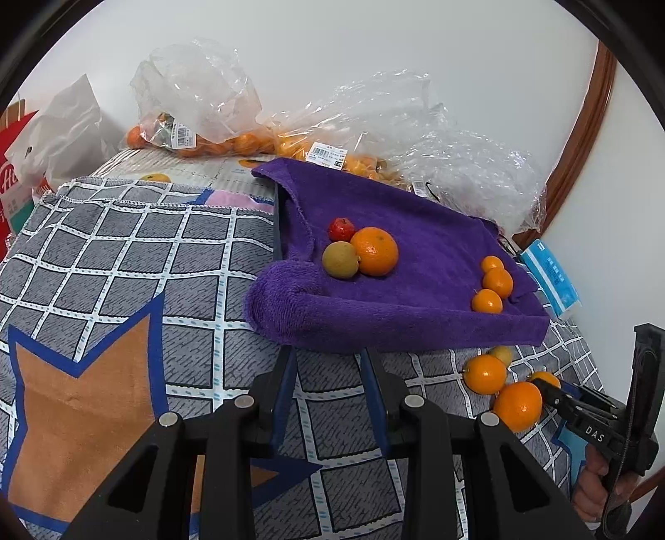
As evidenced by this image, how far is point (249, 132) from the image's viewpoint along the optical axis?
1.021 feet

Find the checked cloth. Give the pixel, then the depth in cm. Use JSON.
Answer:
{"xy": [125, 258], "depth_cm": 13.9}

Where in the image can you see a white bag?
[62, 133]

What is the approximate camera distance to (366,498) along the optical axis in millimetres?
90

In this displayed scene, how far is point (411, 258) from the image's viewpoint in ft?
0.834

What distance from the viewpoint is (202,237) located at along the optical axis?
0.178 m

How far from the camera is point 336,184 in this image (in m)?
0.277

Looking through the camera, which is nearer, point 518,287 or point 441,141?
point 518,287

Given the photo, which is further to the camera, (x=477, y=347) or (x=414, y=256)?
(x=414, y=256)

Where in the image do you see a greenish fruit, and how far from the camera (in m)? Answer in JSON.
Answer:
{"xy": [340, 260], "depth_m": 0.179}

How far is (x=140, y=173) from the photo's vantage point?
211mm

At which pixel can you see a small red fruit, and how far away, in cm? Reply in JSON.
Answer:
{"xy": [342, 229], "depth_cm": 21.5}

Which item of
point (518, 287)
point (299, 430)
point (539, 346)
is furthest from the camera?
point (518, 287)

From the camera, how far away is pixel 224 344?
12.5 cm

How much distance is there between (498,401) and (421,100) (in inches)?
16.18

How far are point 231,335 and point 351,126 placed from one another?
35.8 centimetres

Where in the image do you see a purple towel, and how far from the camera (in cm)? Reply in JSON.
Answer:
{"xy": [416, 283], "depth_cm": 22.7}

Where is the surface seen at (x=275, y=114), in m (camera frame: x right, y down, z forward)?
(-0.089, -0.293, 0.350)

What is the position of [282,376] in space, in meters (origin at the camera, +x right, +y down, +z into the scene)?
(-0.017, 0.033, 0.091)

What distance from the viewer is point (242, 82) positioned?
0.212 meters

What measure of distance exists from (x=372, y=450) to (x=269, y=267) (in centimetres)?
11.0

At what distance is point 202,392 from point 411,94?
0.441 meters
